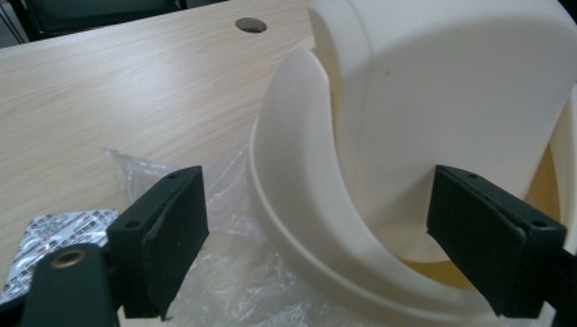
### distance from camera to the domed swing lid located at (436, 123)? (Unit: millimeters) Use a full sentence.
From the lens, the domed swing lid located at (436, 123) is about 91 mm away.

### Of the two, the silvery patterned packet located at (52, 236) and the spot at (123, 64), which is closest to the camera? Use a full sentence.
Of the silvery patterned packet located at (52, 236) and the spot at (123, 64), nearest the camera position is the silvery patterned packet located at (52, 236).

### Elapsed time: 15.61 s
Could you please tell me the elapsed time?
15.61 s

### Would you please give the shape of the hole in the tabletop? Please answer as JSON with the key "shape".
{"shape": "round"}

### Range to the spot at (500, 214)? (Unit: millimeters) Use a full sentence.
The camera's distance to the spot at (500, 214) comes out to 68 mm.

### i need the depth for the spot at (125, 220)
(Unit: millimeters) Tell me briefly.
The scene depth at the spot at (125, 220) is 66 mm.

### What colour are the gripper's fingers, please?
Black

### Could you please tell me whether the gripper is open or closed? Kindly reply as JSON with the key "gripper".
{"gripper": "open"}

